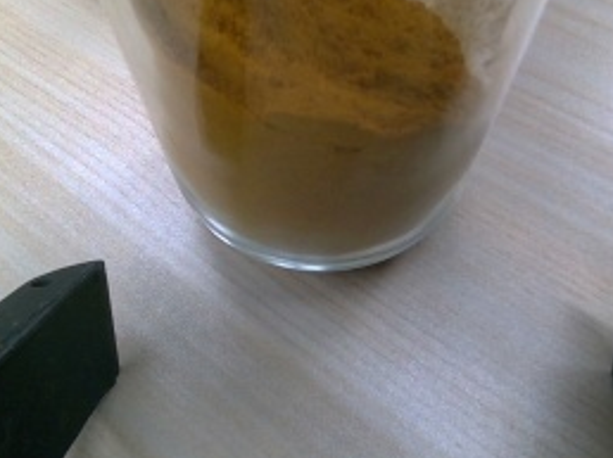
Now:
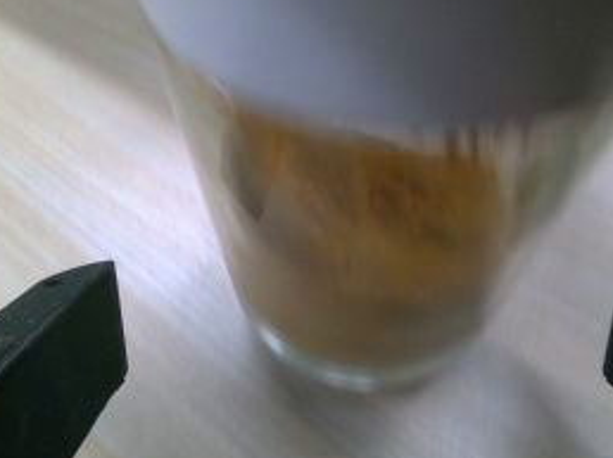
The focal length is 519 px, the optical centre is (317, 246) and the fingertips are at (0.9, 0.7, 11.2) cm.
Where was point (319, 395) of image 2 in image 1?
[267, 286]
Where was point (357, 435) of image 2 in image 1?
[310, 328]
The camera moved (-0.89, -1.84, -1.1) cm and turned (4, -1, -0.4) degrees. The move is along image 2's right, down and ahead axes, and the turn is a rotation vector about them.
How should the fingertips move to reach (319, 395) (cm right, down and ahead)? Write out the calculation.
Same point in image 1: (267, 286)
Lens distortion: small
Corrected for the turn = (267, 286) rotated by (-4, 1, 0.4) degrees = (275, 322)
Disparity in y = 322 - 395 = -73 px
Pixels from centre = 322 - 246 = 76 px
Depth = (focal length * move down - pixels from centre * move ahead) / disparity = (519 * (-1.84) - 76 * (-1.1)) / (-73) = (-954.96 - (-83.6)) / (-73) = -871.36 / (-73) = 11.9 cm
Right of the camera = (x - centre x) * depth / focal length = (319 - 317) * 11.9 / 519 = 0.0 cm
Down from the camera = (y - centre y) * depth / focal length = (395 - 246) * 11.9 / 519 = 3.4 cm
From the fingertips = (right, down, depth) - fingertips = (0.0, 3.4, 11.9) - (0.9, 0.7, 11.2) = (-0.9, 2.7, 0.7) cm
If I closed now, would that point be between the fingertips? no
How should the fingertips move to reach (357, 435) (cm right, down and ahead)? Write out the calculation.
Same point in image 1: (310, 328)
Lens distortion: small
Corrected for the turn = (310, 328) rotated by (-4, 1, 0.4) degrees = (318, 366)
Disparity in y = 366 - 435 = -69 px
Pixels from centre = 366 - 246 = 120 px
Depth = (focal length * move down - pixels from centre * move ahead) / disparity = (519 * (-1.84) - 120 * (-1.1)) / (-69) = (-954.96 - (-132)) / (-69) = -822.96 / (-69) = 11.9 cm
Right of the camera = (x - centre x) * depth / focal length = (357 - 317) * 11.9 / 519 = 0.9 cm
Down from the camera = (y - centre y) * depth / focal length = (435 - 246) * 11.9 / 519 = 4.3 cm
From the fingertips = (right, down, depth) - fingertips = (0.9, 4.3, 11.9) - (0.9, 0.7, 11.2) = (0.0, 3.6, 0.7) cm
If I closed now, would that point be between the fingertips? no
